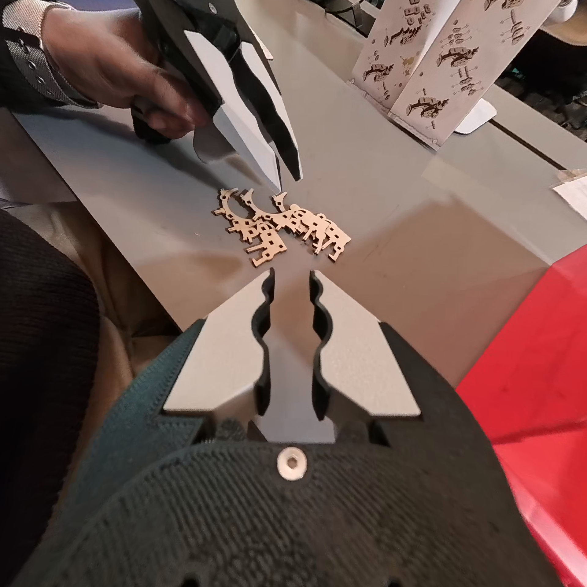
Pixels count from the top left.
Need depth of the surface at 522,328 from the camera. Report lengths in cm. around 18.7 centimeters
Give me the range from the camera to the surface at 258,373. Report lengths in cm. around 7.3 centimeters
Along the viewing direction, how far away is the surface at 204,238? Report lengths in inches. around 8.0 inches
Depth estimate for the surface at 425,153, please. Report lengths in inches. around 13.2 inches
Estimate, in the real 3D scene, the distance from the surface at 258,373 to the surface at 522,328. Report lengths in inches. around 8.5 inches
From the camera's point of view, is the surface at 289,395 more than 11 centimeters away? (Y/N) Y
